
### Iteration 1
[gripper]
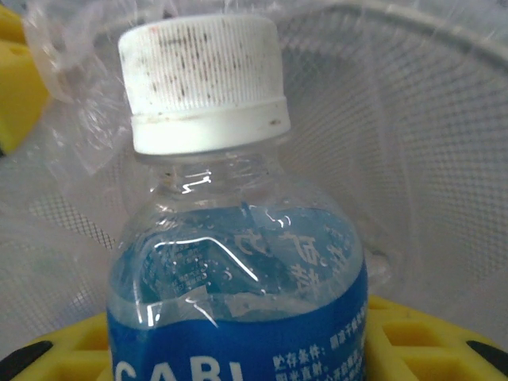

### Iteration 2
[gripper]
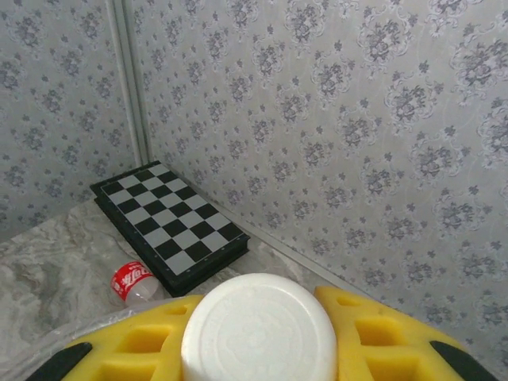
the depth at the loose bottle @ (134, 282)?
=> 502 millimetres or so.
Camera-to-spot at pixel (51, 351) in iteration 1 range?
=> Its depth is about 61 millimetres.
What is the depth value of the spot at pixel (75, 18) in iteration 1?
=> It's 110 millimetres away.
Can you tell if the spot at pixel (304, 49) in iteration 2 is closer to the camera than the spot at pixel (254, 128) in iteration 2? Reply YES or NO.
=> YES.
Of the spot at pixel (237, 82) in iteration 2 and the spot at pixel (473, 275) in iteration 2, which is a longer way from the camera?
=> The spot at pixel (237, 82) in iteration 2.
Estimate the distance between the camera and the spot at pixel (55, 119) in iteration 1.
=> 120 millimetres, roughly.
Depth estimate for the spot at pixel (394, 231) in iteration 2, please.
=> It's roughly 508 millimetres from the lens.
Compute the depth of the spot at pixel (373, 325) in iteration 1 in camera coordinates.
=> About 69 millimetres from the camera.
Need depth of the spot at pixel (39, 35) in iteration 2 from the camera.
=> About 567 millimetres from the camera.
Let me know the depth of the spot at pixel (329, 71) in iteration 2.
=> Somewhere near 453 millimetres.
